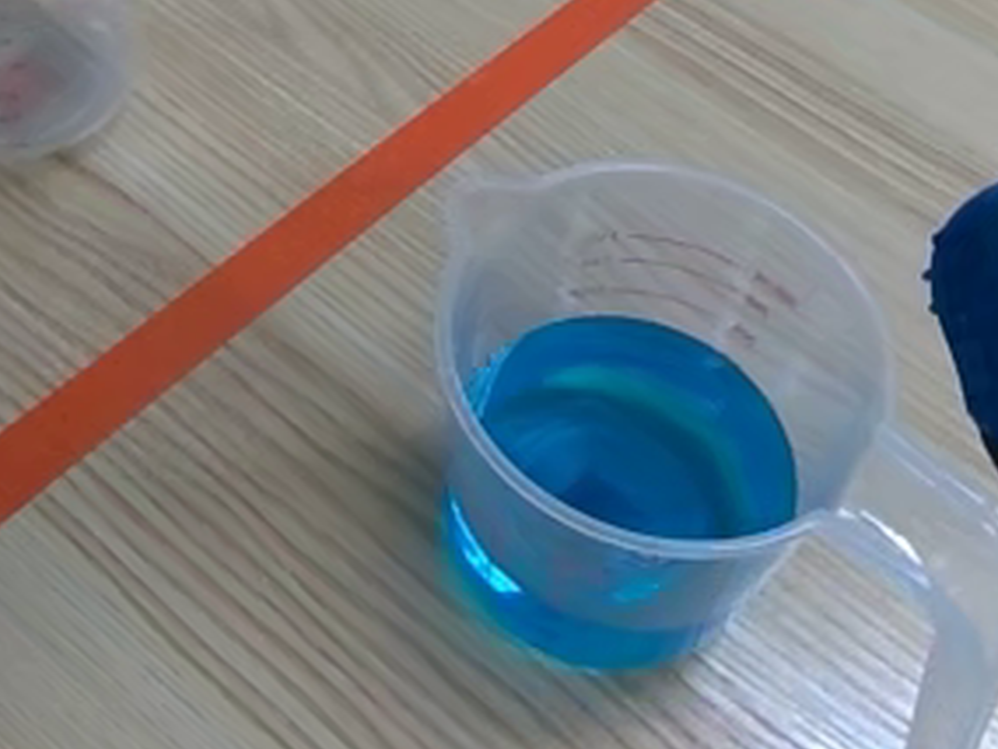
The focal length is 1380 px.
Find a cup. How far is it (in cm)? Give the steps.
Pixel: (667, 365)
Edges: (642, 662), (812, 233)
Span in the image = sqrt((812 - 642)^2 + (662 - 233)^2) = 461 px
Real span: about 10.4 cm
Depth = focal length * real span / span in the image = 1380 * 10.4 / 461 = 31.1 cm
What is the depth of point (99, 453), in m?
0.342
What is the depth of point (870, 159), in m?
0.439
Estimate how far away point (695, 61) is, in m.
0.458
